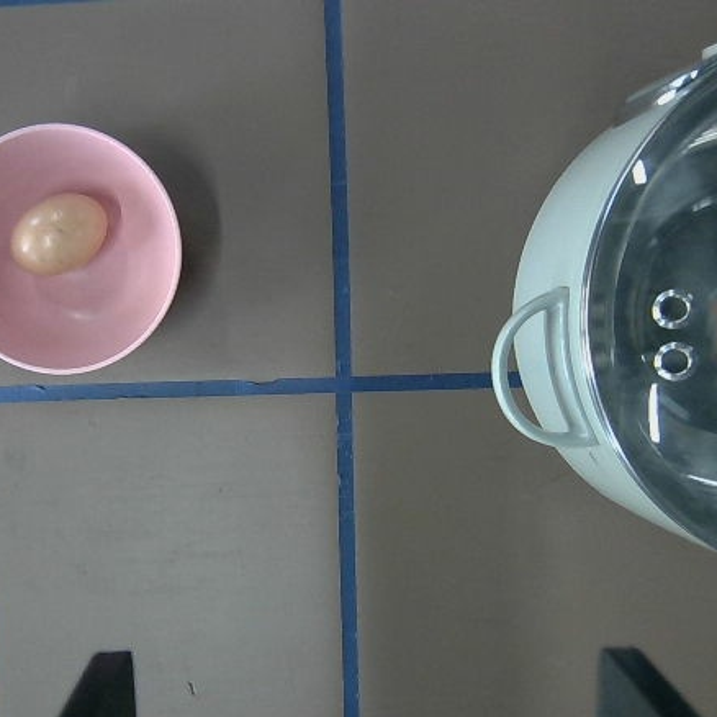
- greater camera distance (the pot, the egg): the egg
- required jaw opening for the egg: 58 mm
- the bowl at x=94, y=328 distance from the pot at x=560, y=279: 267 mm
